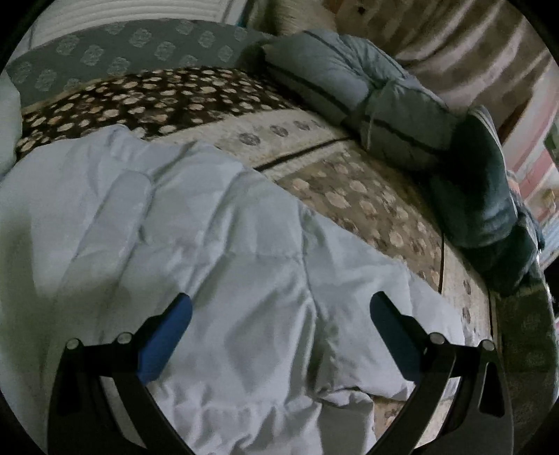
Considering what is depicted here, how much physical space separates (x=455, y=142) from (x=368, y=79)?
40.9cm

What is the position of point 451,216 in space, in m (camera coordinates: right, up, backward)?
(0.514, 0.040, -0.491)

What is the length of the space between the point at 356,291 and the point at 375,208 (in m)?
0.265

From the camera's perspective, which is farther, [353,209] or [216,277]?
[353,209]

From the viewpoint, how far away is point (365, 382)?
14.5 cm

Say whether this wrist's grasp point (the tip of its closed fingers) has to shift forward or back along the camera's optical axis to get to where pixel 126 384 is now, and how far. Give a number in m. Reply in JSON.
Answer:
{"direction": "back", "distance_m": 0.086}

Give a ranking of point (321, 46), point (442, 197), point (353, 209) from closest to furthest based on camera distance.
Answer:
point (353, 209)
point (442, 197)
point (321, 46)

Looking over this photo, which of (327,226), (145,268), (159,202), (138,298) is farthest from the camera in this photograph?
(327,226)

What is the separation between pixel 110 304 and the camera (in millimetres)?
129

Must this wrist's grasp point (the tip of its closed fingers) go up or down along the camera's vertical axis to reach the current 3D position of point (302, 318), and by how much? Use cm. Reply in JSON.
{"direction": "down", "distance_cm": 4.1}

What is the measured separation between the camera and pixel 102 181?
20.1cm

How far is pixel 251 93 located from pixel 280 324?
0.690 metres

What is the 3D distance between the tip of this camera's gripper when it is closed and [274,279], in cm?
7.1

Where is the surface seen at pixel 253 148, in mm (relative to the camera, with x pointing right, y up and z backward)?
(-51, 163, -406)

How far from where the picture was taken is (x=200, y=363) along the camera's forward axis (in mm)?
127

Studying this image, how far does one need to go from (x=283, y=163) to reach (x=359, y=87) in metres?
0.506

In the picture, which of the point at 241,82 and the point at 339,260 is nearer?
the point at 339,260

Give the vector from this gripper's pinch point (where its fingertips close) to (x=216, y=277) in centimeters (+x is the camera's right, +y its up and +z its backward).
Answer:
(-5.8, -0.6, -5.5)

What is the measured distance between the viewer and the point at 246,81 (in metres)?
0.681

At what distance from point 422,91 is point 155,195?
0.878 meters

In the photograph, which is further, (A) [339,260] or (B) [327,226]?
(B) [327,226]

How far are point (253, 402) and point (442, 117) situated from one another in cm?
84.6

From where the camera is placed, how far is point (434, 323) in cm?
22.1

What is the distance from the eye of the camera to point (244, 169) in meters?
0.291

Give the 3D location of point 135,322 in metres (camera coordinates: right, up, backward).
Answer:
(-0.114, -0.072, -0.130)

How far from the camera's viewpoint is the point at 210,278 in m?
0.183

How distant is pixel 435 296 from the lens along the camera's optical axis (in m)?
0.258
